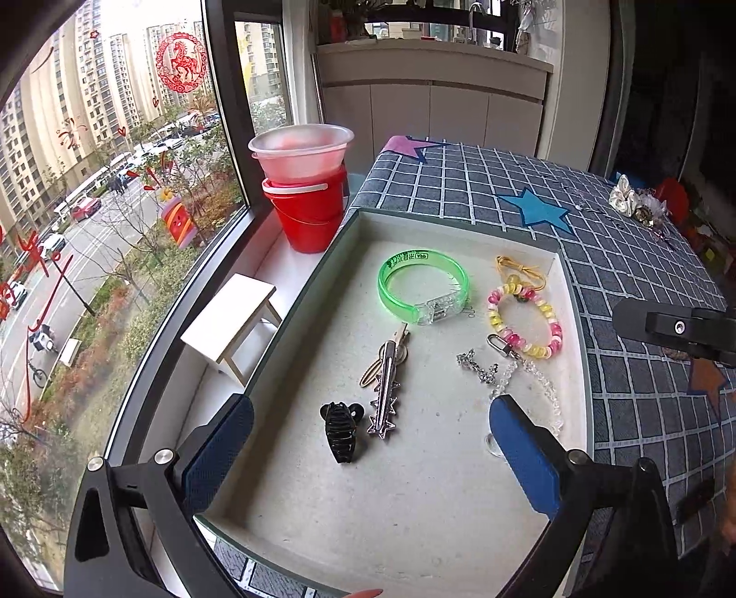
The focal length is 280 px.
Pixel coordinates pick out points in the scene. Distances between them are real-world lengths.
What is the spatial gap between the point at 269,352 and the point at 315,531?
0.377 feet

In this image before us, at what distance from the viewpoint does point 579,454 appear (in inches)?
2.42

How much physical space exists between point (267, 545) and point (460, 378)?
168 mm

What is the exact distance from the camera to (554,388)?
0.174 metres

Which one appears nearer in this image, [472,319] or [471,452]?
[471,452]

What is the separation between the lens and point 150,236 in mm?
619

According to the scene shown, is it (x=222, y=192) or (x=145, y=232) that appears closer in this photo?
(x=145, y=232)

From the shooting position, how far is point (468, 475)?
0.144 metres

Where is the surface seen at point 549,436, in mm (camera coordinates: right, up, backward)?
(58, -40, -73)

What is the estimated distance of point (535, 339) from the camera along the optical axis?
7.99 inches

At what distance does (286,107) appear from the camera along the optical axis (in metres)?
1.126

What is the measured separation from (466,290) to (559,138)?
138.0cm

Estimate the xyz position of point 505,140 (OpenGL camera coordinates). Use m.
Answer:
(0.687, 0.895, -1.137)

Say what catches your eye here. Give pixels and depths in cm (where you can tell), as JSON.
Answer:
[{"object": "small white stool", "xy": [235, 322], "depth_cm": 70.9}, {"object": "yellow cord ring", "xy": [520, 272]}, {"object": "spiked silver clip", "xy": [384, 396], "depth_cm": 17.3}, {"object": "clear crystal chain", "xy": [548, 396]}, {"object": "pink-and-yellow bead bracelet", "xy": [525, 322]}, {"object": "green bangle", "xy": [421, 288]}]

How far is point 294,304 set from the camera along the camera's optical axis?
0.633 feet

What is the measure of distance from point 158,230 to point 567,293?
949mm

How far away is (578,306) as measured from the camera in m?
0.227

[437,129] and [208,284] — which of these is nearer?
[208,284]
